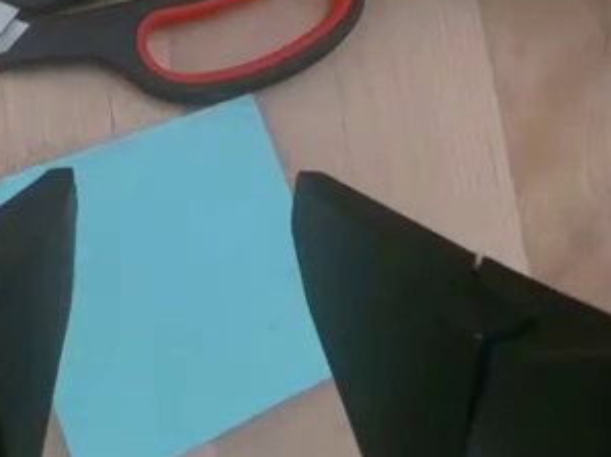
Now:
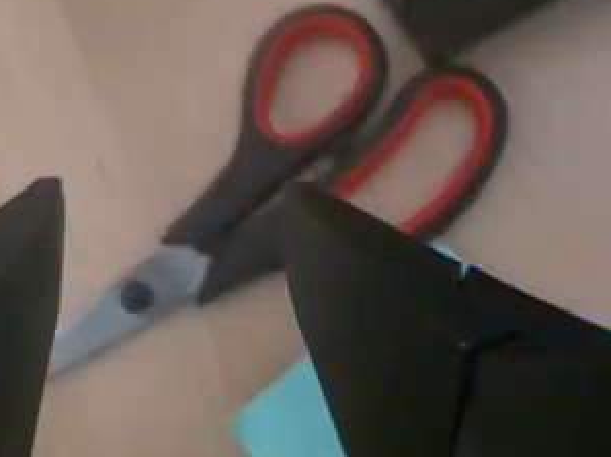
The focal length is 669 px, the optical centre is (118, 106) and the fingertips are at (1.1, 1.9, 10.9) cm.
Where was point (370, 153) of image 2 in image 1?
out of view
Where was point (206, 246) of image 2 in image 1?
[27, 15]
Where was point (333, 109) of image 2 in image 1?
out of view
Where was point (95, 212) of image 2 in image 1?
out of view
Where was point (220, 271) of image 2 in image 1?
[32, 45]
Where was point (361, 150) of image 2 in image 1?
out of view
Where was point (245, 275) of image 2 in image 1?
[56, 60]
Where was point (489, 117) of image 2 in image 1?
[344, 9]
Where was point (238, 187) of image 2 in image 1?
out of view
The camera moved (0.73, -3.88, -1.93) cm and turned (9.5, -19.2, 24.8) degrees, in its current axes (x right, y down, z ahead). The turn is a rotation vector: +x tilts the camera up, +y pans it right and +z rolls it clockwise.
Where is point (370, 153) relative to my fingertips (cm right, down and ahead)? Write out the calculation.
In image 1: out of view, so can't triangulate
Depth ≈ 18.7 cm
Right of the camera = (x - centre x) × depth / focal length = (370 - 118) × 18.7 / 669 = 7.0 cm
Down from the camera = (y - centre y) × depth / focal length = (153 - 106) × 18.7 / 669 = 1.3 cm
Offset = (right, down, depth) - fingertips = (7.0, 1.3, 18.7) - (1.1, 1.9, 10.9) = (5.9, -0.6, 7.8) cm
Between the fingers? no
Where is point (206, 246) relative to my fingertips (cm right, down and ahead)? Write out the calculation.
In image 1: (27, 15)
Lens distortion: small
Corrected for the turn = (27, 15) rotated by (-9.5, 19.2, -24.8) degrees = (241, 122)
Disparity in y = 122 - 246 = -124 px
Pixels from centre = 122 - 106 = 16 px
Depth = (focal length × move down - pixels from centre × move ahead) / disparity = (669 × (-3.88) - 16 × (-1.93)) / (-124) = (-2595.72 - (-30.88)) / (-124) = -2564.84 / (-124) = 20.7 cm
Right of the camera = (x - centre x) × depth / focal length = (206 - 118) × 20.7 / 669 = 2.7 cm
Down from the camera = (y - centre y) × depth / focal length = (246 - 106) × 20.7 / 669 = 4.3 cm
Offset = (right, down, depth) - fingertips = (2.7, 4.3, 20.7) - (1.1, 1.9, 10.9) = (1.6, 2.4, 9.8) cm
Between the fingers? no
